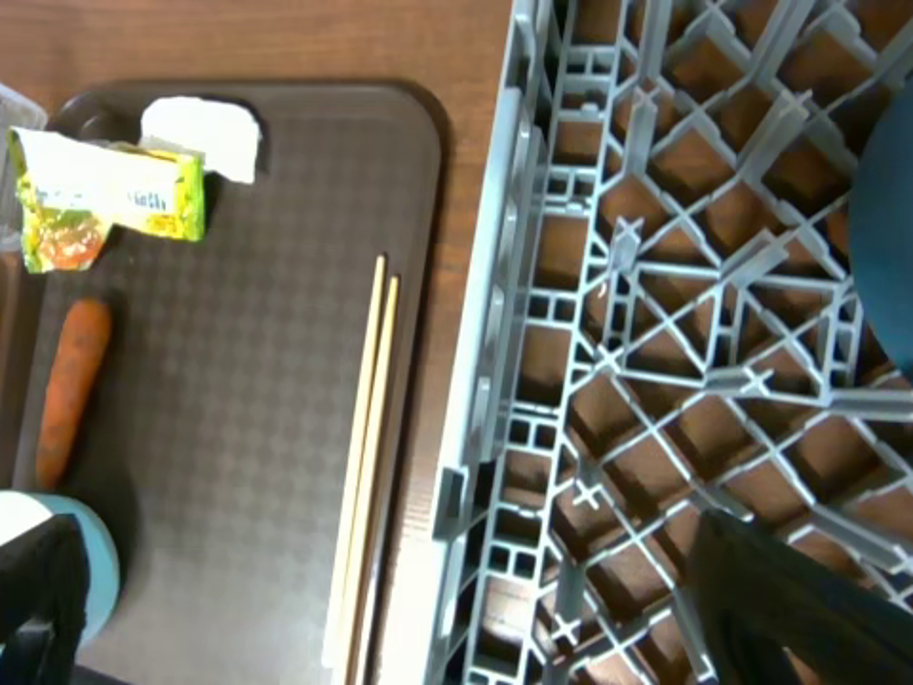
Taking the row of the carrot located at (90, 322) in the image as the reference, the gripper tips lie below it.
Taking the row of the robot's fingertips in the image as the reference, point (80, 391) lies above it.
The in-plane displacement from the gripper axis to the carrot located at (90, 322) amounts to 20 cm to the left and 9 cm down.
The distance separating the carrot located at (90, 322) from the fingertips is 37 cm.
